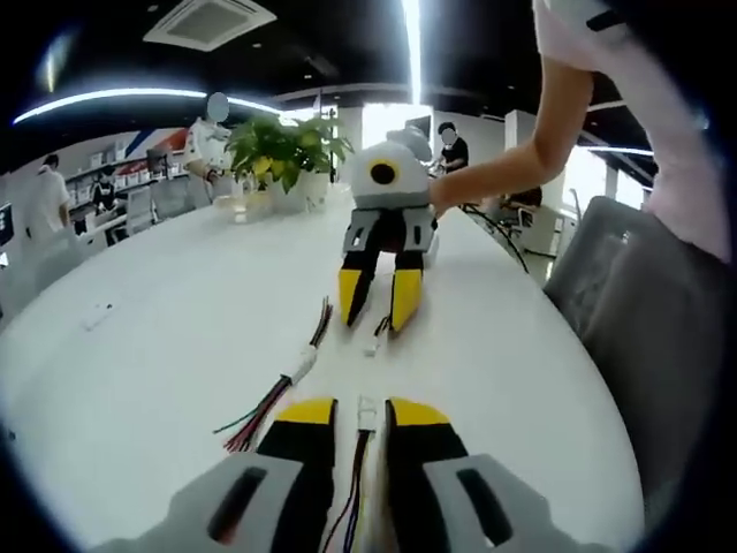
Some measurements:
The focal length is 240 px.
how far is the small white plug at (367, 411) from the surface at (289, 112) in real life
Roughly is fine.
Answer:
Close to 6412 millimetres.
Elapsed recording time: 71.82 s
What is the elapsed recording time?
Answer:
71.82 s
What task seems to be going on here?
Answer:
Joining two wire connectors with grippers
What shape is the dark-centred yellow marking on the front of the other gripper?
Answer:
Round
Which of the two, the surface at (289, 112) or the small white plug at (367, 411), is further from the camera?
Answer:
Farther: the surface at (289, 112)
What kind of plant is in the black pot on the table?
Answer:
The pot is white, not black; it holds a leafy green plant.
